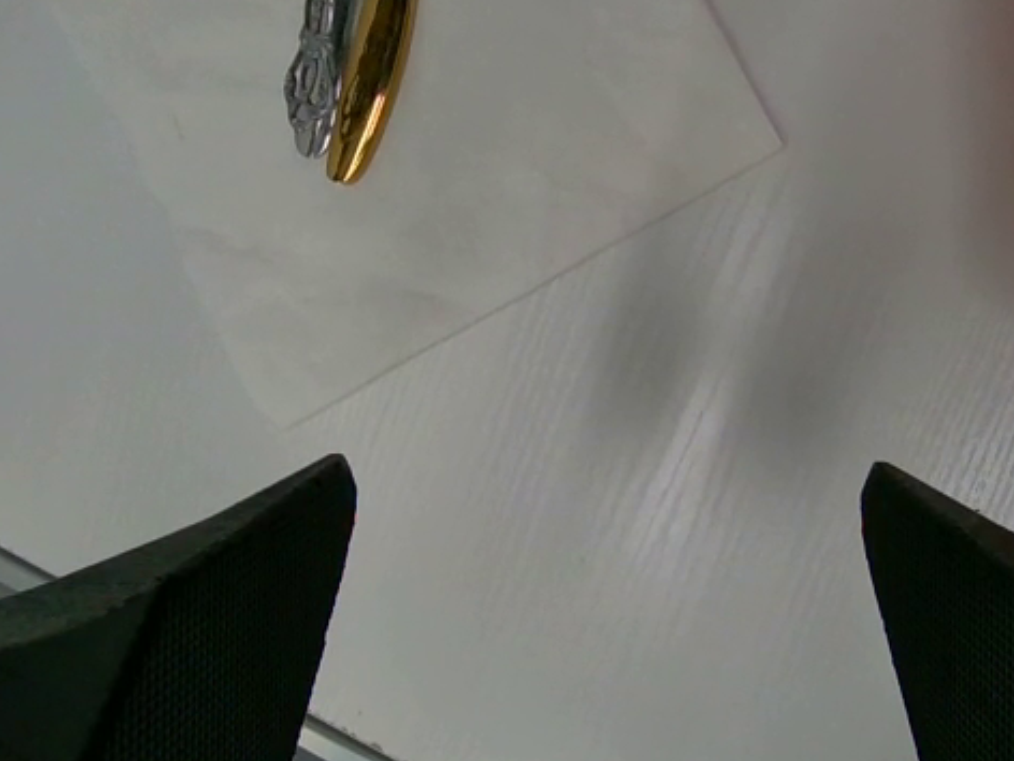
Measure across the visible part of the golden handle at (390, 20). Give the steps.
Physical size ≈ 1.7 cm
Endpoints: (360, 13), (411, 25)
Size in pixels = √((411 - 360)² + (25 - 13)²) = 52 px
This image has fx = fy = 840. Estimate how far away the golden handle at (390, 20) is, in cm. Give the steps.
Depth = focal length × physical size / size in pixels = 840 × 1.7 / 52 = 27.5 cm
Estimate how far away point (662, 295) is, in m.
0.265
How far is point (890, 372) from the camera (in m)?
0.253
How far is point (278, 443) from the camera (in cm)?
30.3
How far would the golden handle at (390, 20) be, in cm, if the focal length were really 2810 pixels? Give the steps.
Depth = focal length × physical size / size in pixels = 2810 × 1.7 / 52 = 91.9 cm
